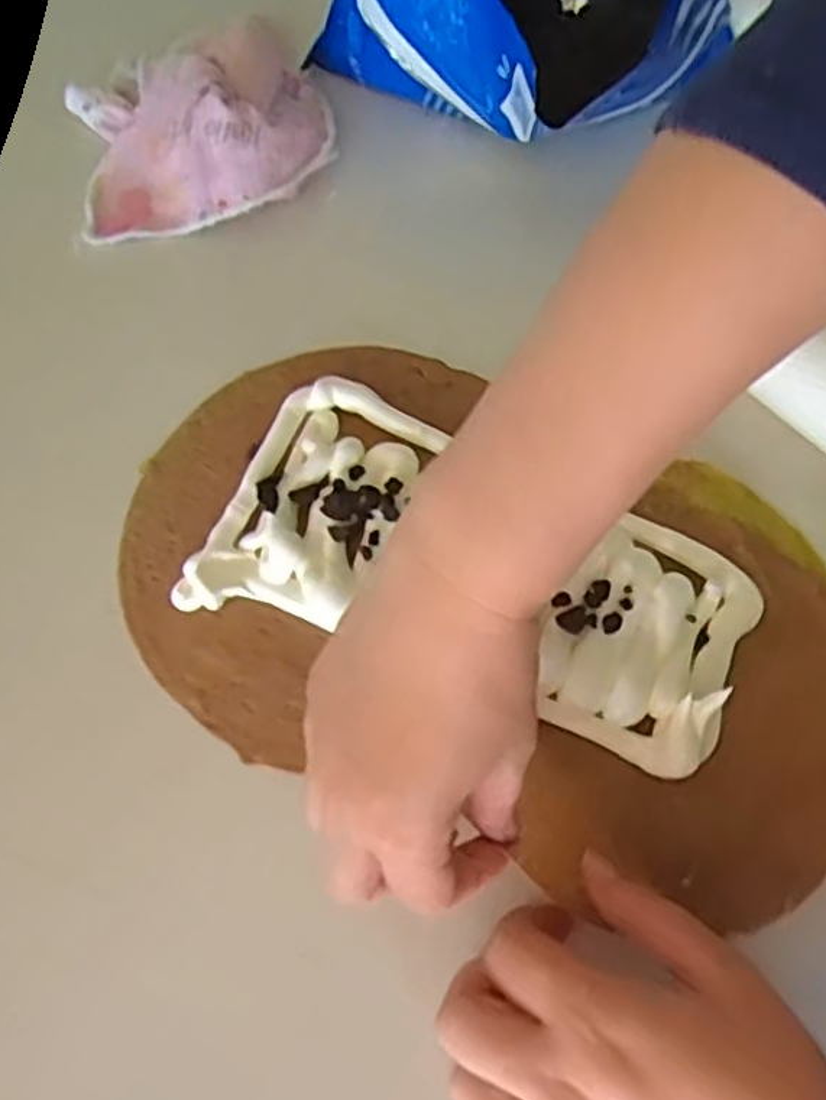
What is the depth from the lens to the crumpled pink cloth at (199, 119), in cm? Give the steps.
Edges: (84, 208), (333, 117)
True size across the line of sight: about 14.7 cm
Apparent size = sqrt((333 - 84)^2 + (208 - 117)^2) = 265 px
Focal length: about 890 px
Depth = focal length * true size / apparent size = 890 * 14.7 / 265 = 49.4 cm
